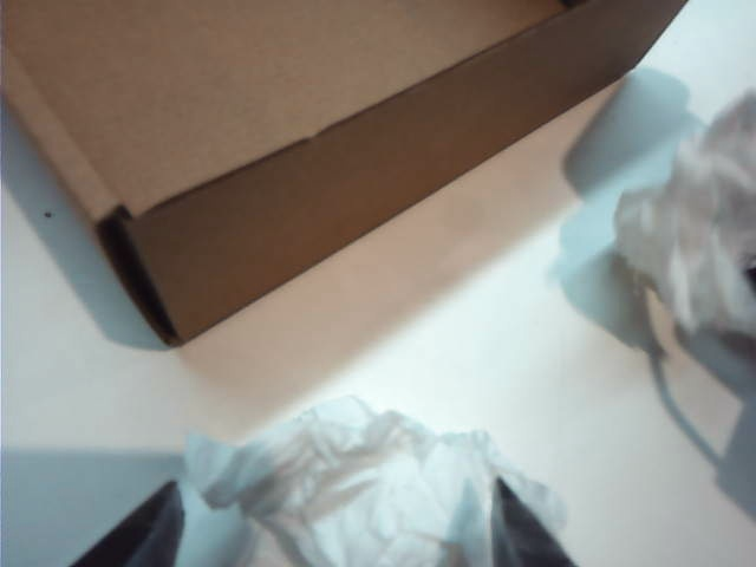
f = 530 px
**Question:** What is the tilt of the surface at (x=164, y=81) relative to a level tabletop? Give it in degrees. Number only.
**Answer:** 1

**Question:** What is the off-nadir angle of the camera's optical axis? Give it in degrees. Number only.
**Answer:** 26

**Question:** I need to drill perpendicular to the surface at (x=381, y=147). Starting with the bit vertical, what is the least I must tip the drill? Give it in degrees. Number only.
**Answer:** 89

